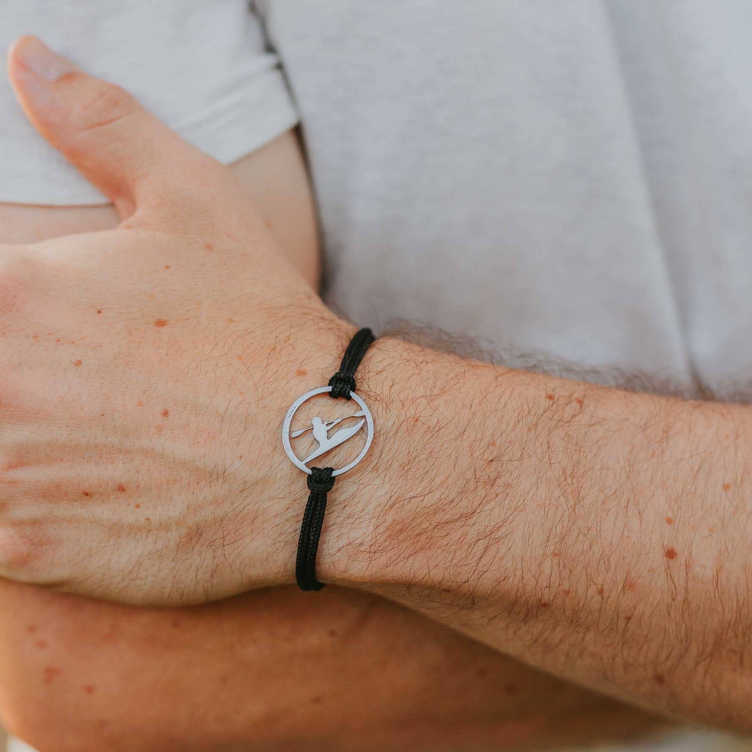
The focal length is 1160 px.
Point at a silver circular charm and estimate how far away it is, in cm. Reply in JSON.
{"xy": [323, 431], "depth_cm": 27.8}
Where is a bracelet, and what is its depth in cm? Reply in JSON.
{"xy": [326, 445], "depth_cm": 27.8}
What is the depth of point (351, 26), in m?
0.298
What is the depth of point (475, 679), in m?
0.317
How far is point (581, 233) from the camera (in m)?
0.321
